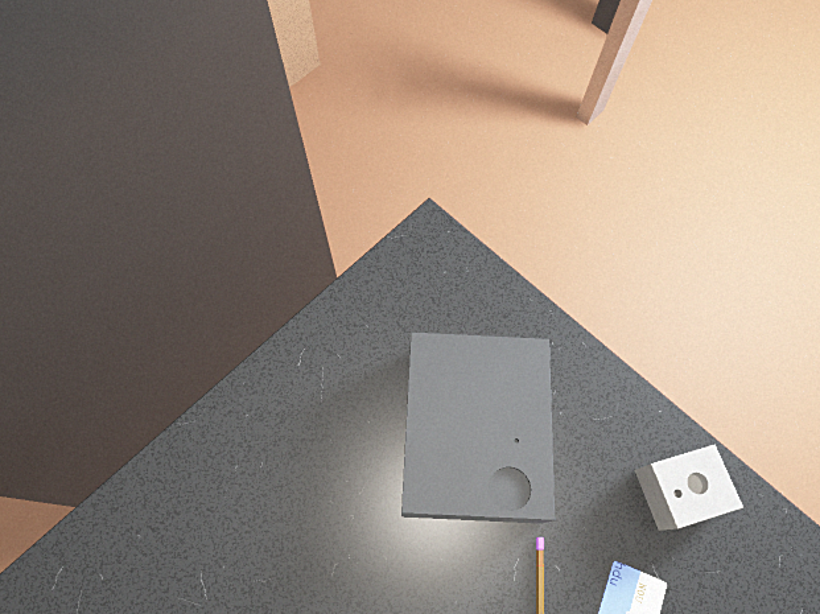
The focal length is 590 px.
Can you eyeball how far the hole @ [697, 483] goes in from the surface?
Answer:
13mm
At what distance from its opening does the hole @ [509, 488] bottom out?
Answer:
5mm
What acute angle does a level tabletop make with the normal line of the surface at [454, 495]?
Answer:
90 deg
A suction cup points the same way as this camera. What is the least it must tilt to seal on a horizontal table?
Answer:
23 deg
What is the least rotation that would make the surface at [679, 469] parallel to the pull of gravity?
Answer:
90 deg
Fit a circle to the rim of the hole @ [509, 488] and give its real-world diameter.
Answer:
40mm
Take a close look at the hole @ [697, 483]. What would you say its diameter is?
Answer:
21mm
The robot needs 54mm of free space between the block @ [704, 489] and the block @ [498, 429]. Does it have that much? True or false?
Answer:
true
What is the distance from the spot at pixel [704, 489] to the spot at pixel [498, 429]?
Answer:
208mm
